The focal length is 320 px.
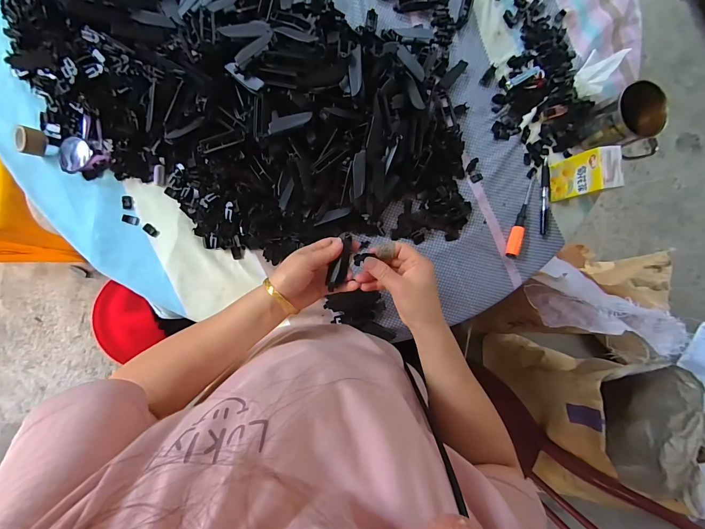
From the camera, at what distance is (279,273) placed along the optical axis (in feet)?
1.235

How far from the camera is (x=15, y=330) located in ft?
4.174

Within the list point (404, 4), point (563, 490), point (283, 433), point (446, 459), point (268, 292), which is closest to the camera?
point (283, 433)

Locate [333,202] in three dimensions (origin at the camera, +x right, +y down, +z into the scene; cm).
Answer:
(-3.1, -9.8, 51.0)

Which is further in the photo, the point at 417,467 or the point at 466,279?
the point at 466,279

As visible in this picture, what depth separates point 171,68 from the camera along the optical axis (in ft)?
1.532

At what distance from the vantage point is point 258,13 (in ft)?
1.561

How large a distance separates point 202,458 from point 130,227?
43.3cm

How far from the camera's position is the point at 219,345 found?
36.3 centimetres

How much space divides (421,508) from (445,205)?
17.58 inches

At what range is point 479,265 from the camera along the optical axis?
1.908ft

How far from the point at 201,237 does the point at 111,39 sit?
0.304m

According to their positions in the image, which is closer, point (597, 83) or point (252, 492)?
point (252, 492)

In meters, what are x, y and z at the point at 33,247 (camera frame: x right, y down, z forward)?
(-1.035, -0.057, 1.052)

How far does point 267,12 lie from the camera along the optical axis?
0.474 metres

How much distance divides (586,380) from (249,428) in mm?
941

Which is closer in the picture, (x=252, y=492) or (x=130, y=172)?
(x=252, y=492)

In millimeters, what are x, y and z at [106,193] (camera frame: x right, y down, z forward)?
(-381, -110, 502)

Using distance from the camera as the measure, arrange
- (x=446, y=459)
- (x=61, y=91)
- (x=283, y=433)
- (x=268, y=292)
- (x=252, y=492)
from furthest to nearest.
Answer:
(x=61, y=91)
(x=268, y=292)
(x=446, y=459)
(x=283, y=433)
(x=252, y=492)

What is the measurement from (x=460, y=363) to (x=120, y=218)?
1.775 feet

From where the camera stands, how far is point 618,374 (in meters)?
0.819

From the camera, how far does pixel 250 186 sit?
1.628ft

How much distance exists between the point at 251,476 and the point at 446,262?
45.9 centimetres
